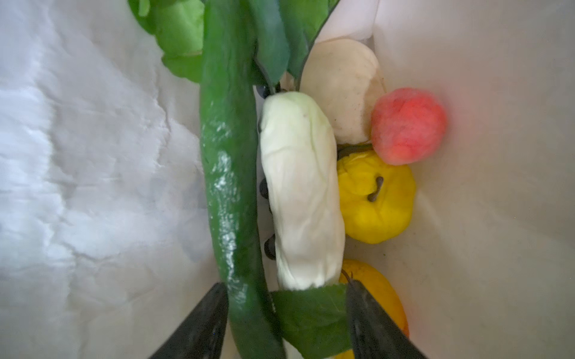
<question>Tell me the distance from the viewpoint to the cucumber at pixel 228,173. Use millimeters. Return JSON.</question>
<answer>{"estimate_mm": 90}</answer>
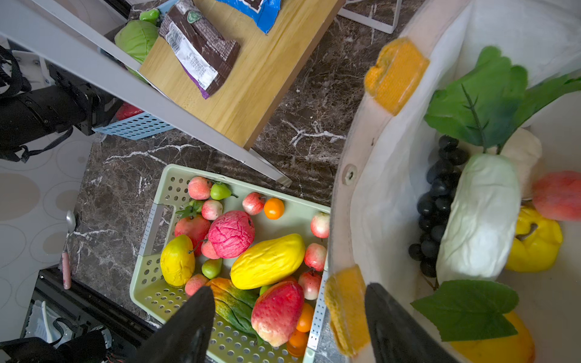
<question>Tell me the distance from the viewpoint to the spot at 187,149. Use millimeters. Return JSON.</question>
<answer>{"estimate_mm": 431}</answer>
